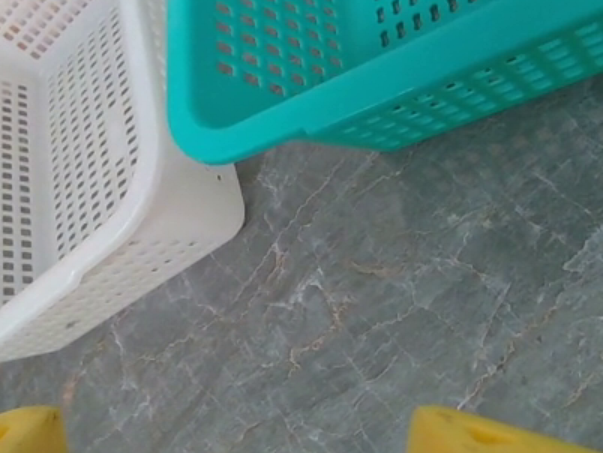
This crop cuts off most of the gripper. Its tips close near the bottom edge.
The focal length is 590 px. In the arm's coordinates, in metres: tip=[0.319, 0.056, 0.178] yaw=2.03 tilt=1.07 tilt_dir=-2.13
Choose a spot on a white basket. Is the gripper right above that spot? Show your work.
White basket: at (53, 203)
Going straight down, the gripper lands at: (558, 442)
Error right in the image ~ -0.335 m
Error up in the image ~ 0.185 m
Image right, in the arm's axes = (cos(yaw), sin(yaw)) = (cos(2.03), sin(2.03)) = (-0.443, 0.896)
Image up, in the arm's axes = (-sin(yaw), cos(yaw)) = (-0.896, -0.443)
Move = error right * image right + error up * image up = -0.335 * (-0.443, 0.896) + 0.185 * (-0.896, -0.443) = (-0.017, -0.382) m
New position = tip + move = (0.319, 0.056) + (-0.017, -0.382) = (0.302, -0.326) m
Length of the move = sqrt((-0.017)**2 + (-0.382)**2) = 0.382 m
Lined up (within 0.02 m)? 0.382 >= 0.02, so no
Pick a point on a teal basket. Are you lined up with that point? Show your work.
Teal basket: at (375, 3)
Going straight down, the gripper lands at: (558, 442)
Error right in the image ~ -0.043 m
Error up in the image ~ 0.213 m
Image right, in the arm's axes = (cos(yaw), sin(yaw)) = (cos(2.03), sin(2.03)) = (-0.443, 0.896)
Image up, in the arm's axes = (-sin(yaw), cos(yaw)) = (-0.896, -0.443)
Move = error right * image right + error up * image up = -0.043 * (-0.443, 0.896) + 0.213 * (-0.896, -0.443) = (-0.172, -0.133) m
New position = tip + move = (0.319, 0.056) + (-0.172, -0.133) = (0.147, -0.077) m
Length of the move = sqrt((-0.172)**2 + (-0.133)**2) = 0.217 m
Lined up (within 0.02 m)? 0.217 >= 0.02, so no
